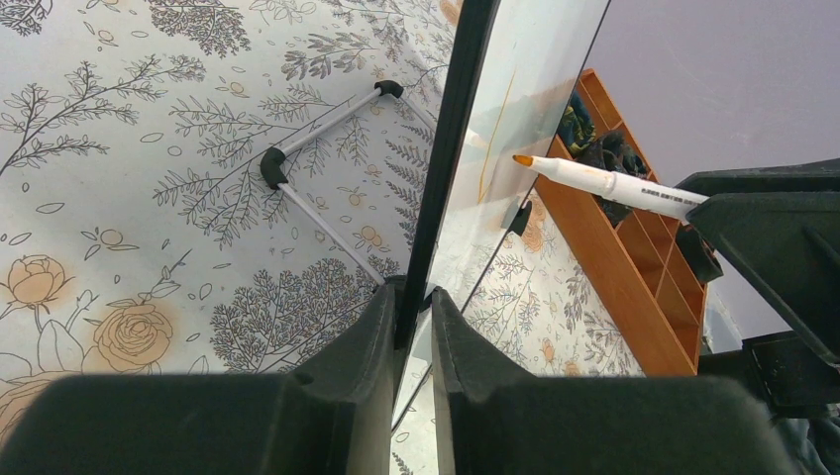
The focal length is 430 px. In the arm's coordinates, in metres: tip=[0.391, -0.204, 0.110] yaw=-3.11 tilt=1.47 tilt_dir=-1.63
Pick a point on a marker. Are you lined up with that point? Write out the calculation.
Marker: at (622, 188)
Going straight down, the gripper lands at: (415, 295)
Gap right in the picture: about 0.040 m
Gap up in the picture: about 0.030 m
Picture right, in the arm's axes = (cos(yaw), sin(yaw)) = (cos(-3.11), sin(-3.11)) = (-1.000, -0.032)
Picture up, in the arm's axes = (-sin(yaw), cos(yaw)) = (0.032, -1.000)
Move = gap right * picture right + gap up * picture up = 0.040 * (-1.000, -0.032) + 0.030 * (0.032, -1.000) = (-0.039, -0.031) m
Target = tip + move = (0.391, -0.204) + (-0.039, -0.031) = (0.352, -0.235) m
Distance to move = sqrt((-0.039)^2 + (-0.031)^2) = 0.050 m
Lined up (within 0.02 m)? 0.050 >= 0.02, so no
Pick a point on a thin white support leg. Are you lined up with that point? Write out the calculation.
Thin white support leg: at (284, 187)
Going straight down, the gripper lands at: (415, 295)
Gap right in the picture: about -0.027 m
Gap up in the picture: about 0.088 m
Picture right, in the arm's axes = (cos(yaw), sin(yaw)) = (cos(-3.11), sin(-3.11)) = (-1.000, -0.032)
Picture up, in the arm's axes = (-sin(yaw), cos(yaw)) = (0.032, -1.000)
Move = gap right * picture right + gap up * picture up = -0.027 * (-1.000, -0.032) + 0.088 * (0.032, -1.000) = (0.030, -0.087) m
Target = tip + move = (0.391, -0.204) + (0.030, -0.087) = (0.421, -0.291) m
Distance to move = sqrt(0.030^2 + (-0.087)^2) = 0.092 m
Lined up (within 0.02 m)? 0.092 >= 0.02, so no
